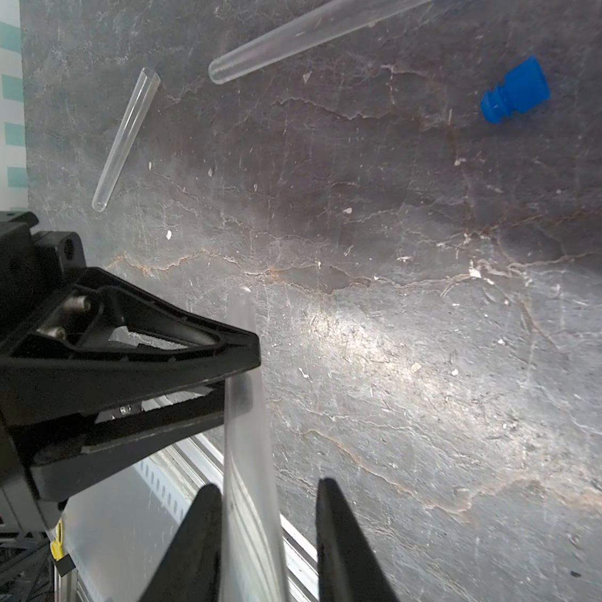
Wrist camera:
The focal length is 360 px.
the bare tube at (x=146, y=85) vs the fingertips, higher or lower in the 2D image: Higher.
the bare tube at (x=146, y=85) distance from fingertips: 12.2 inches.
